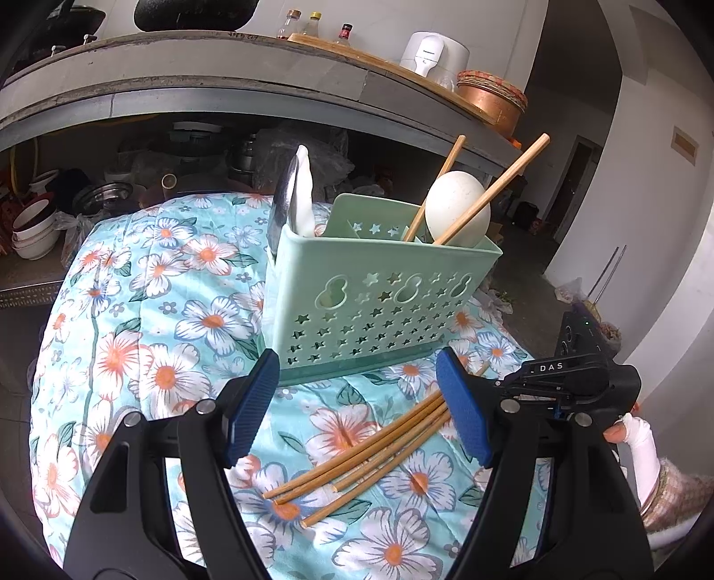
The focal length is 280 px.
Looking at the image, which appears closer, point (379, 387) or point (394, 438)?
point (394, 438)

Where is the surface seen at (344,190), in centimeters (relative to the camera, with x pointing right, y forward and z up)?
(-4.3, 77.8, 27.7)

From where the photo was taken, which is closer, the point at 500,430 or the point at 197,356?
the point at 500,430

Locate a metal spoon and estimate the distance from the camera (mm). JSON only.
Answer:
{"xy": [283, 200], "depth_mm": 149}

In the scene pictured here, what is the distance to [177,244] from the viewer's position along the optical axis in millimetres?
274

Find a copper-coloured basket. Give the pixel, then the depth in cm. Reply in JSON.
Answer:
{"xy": [491, 98], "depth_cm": 52.0}

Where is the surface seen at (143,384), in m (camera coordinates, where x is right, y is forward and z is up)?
(-0.157, 0.144, -0.073)

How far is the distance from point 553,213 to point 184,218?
201.80 inches

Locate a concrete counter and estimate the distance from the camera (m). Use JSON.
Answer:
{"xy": [222, 84], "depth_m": 0.250}

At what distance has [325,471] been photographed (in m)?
0.156

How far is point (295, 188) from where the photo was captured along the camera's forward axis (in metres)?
0.141

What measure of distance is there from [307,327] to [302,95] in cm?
32.6

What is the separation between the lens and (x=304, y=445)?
0.554 ft

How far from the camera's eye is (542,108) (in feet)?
10.532

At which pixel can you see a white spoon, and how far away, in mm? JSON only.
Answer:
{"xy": [454, 207], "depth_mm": 174}

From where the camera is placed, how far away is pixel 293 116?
369 millimetres

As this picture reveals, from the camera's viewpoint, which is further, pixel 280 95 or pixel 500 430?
pixel 280 95

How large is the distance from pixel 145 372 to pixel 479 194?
10.99 inches

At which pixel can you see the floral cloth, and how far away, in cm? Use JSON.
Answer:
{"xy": [156, 357], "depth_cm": 16.4}

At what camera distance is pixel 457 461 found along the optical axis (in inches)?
7.36

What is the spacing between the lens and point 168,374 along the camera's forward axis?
6.27 inches

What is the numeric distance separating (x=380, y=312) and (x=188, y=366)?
0.153 meters

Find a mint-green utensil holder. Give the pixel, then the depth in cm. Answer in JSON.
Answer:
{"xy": [370, 304], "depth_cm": 18.7}
